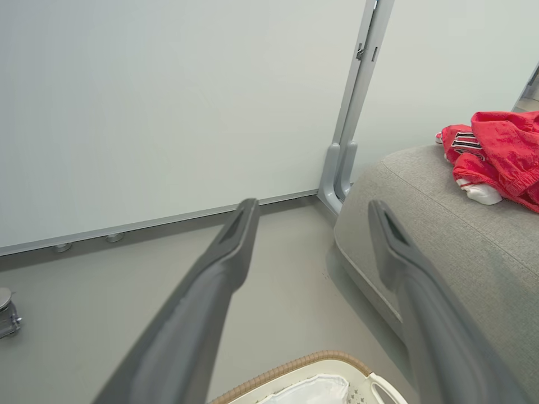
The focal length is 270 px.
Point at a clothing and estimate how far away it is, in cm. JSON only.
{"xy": [513, 159], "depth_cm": 38.7}
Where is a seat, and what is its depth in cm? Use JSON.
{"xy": [507, 270], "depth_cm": 36.8}
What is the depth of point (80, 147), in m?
0.504
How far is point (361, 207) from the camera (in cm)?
55.7
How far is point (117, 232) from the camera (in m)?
0.658
